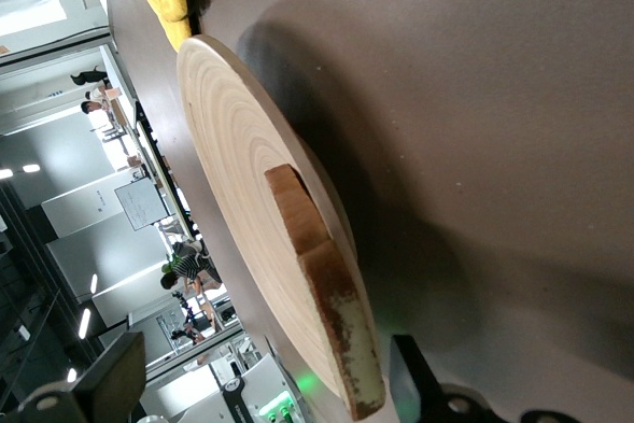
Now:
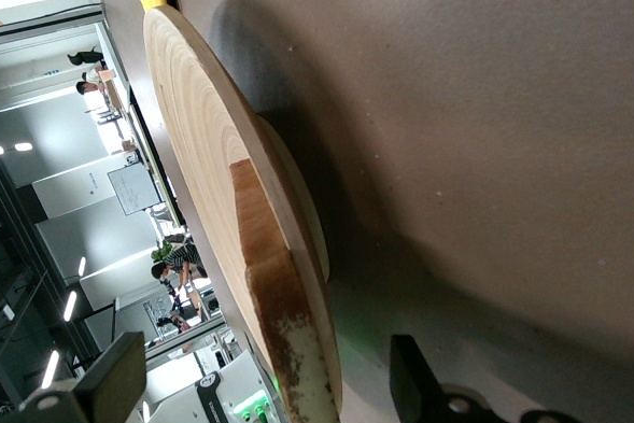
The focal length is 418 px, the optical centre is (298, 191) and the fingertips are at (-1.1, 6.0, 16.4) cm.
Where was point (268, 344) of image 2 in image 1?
[323, 317]
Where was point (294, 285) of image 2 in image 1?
[341, 268]
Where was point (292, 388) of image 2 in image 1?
[344, 353]
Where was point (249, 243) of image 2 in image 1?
[297, 236]
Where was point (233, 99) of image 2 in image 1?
[276, 115]
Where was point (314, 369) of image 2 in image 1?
[362, 337]
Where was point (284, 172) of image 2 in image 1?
[322, 175]
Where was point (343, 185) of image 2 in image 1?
[370, 184]
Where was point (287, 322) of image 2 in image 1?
[338, 298]
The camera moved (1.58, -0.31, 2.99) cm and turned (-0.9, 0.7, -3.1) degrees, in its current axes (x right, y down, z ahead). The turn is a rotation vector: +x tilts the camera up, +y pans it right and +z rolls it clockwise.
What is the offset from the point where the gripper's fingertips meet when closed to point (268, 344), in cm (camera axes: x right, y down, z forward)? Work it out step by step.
Same point in image 1: (323, 317)
Lens distortion: small
Without the rotation = (323, 317) rotated by (0.9, -0.7, 3.1) degrees = (311, 311)
Parallax in x = 311 - 268 = 43 px
Pixels from centre = 311 - 298 = 13 px
Depth = (focal length * move right - pixels from centre * move ahead) / parallax = (418 * 1.58 - 13 * 2.99) / 43 = (660.44 - 38.87) / 43 = 621.57 / 43 = 14.5 cm
Right of the camera = (x - centre x) * depth / focal length = (268 - 298) * 14.5 / 418 = -1.0 cm
Down from the camera = (y - centre y) * depth / focal length = (344 - 191) * 14.5 / 418 = 5.3 cm
Offset = (right, down, depth) - fingertips = (-1.0, 5.3, 14.5) - (-1.1, 6.0, 16.4) = (0.1, -0.7, -1.9) cm
Would closing now pinch that exact spot? yes
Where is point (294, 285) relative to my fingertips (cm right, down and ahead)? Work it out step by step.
Same point in image 1: (341, 268)
Lens distortion: small
Without the rotation = (341, 268) rotated by (0.9, -0.7, 3.1) degrees = (332, 263)
Parallax in x = 332 - 294 = 38 px
Pixels from centre = 332 - 298 = 34 px
Depth = (focal length * move right - pixels from centre * move ahead) / parallax = (418 * 1.58 - 34 * 2.99) / 38 = (660.44 - 101.66) / 38 = 558.78 / 38 = 14.7 cm
Right of the camera = (x - centre x) * depth / focal length = (294 - 298) * 14.7 / 418 = -0.1 cm
Down from the camera = (y - centre y) * depth / focal length = (285 - 191) * 14.7 / 418 = 3.3 cm
Offset = (right, down, depth) - fingertips = (-0.1, 3.3, 14.7) - (-1.1, 6.0, 16.4) = (1.0, -2.7, -1.7) cm
Would closing now pinch that exact spot? no
